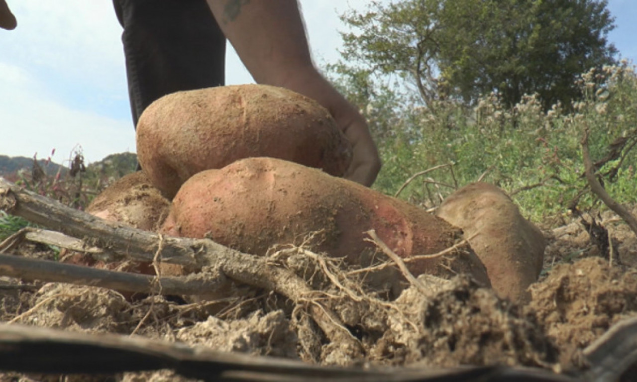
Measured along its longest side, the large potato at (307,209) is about 27.5 centimetres.
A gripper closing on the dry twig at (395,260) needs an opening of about 0.7 centimetres.
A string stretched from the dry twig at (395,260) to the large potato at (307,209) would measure 9.4 centimetres.
